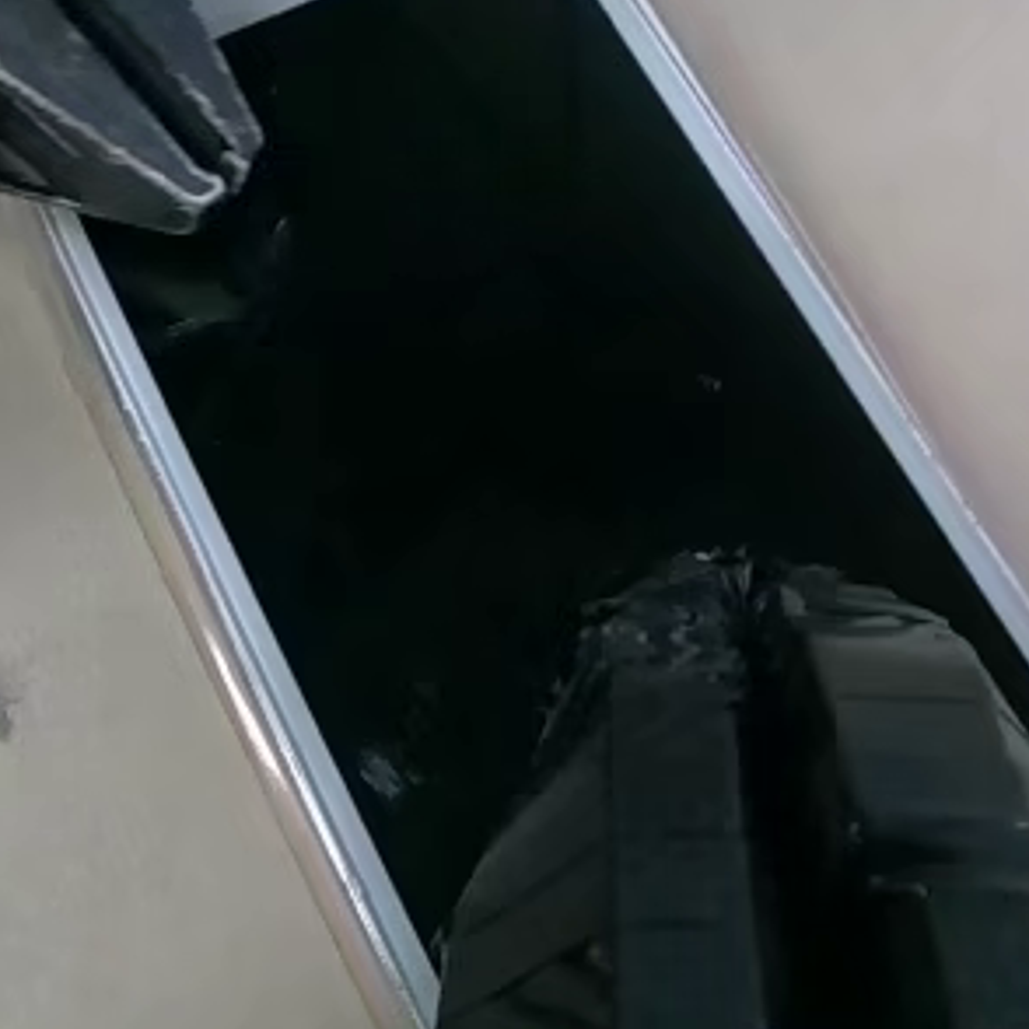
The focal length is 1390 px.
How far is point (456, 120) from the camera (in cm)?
12.4
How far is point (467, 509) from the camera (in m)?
0.11
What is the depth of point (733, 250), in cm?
12.5
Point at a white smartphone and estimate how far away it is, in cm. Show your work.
Pixel: (509, 348)
Opposite edges: (198, 630), (840, 309)
Apparent size = sqrt((840 - 198)^2 + (630 - 309)^2) = 718 px
Physical size ≈ 6.2 cm
Depth = focal length * physical size / apparent size = 1390 * 6.2 / 718 = 12.0 cm
